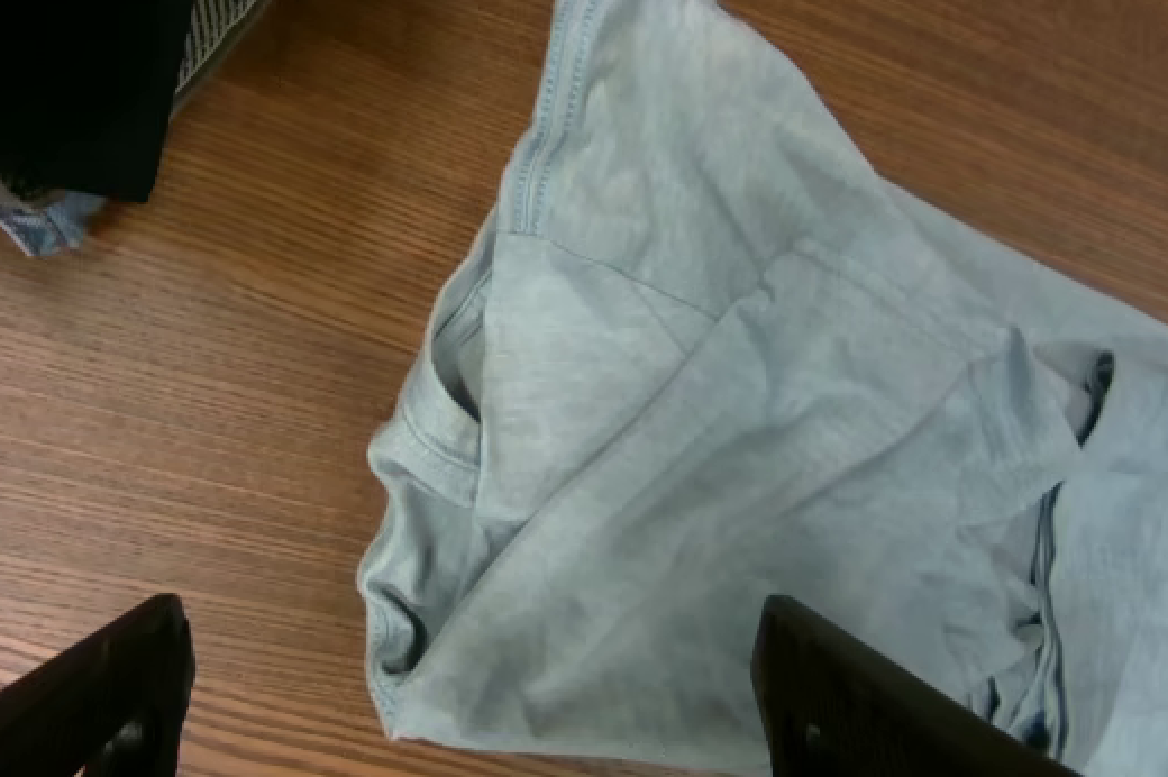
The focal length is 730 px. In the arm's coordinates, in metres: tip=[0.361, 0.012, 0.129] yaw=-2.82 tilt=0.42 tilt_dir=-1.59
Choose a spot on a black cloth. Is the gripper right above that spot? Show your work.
Black cloth: pixel (1, 70)
Going straight down, the gripper lands at: (415, 461)
Error right in the picture: about -0.068 m
Error up in the picture: about 0.077 m
Picture right, in the arm's axes = (cos(yaw), sin(yaw)) = (cos(-2.82), sin(-2.82)) = (-0.949, -0.316)
Picture up, in the arm's axes = (-sin(yaw), cos(yaw)) = (0.316, -0.949)
Move = error right * picture right + error up * picture up = -0.068 * (-0.949, -0.316) + 0.077 * (0.316, -0.949) = (0.089, -0.052) m
New position = tip + move = (0.361, 0.012) + (0.089, -0.052) = (0.450, -0.040) m
Distance to move = sqrt(0.089^2 + (-0.052)^2) = 0.103 m
Lined up (within 0.02 m)? 0.103 >= 0.02, so no
